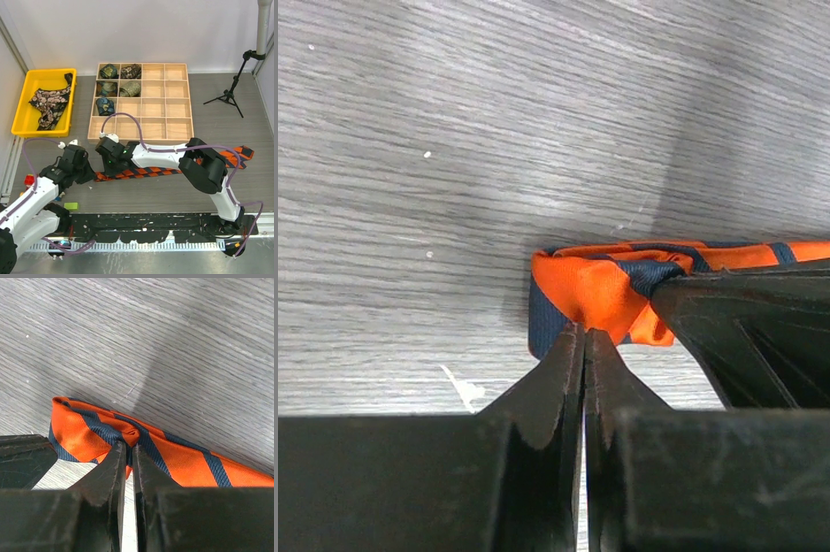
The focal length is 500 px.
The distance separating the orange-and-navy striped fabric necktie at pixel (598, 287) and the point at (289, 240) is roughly 89 mm.
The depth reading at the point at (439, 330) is 166 mm.
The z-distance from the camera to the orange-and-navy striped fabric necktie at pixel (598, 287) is 156 mm.
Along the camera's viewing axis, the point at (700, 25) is 155 mm out.
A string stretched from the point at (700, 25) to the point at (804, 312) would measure 97 mm.
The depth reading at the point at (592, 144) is 159 mm.
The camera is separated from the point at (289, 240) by 142 mm.
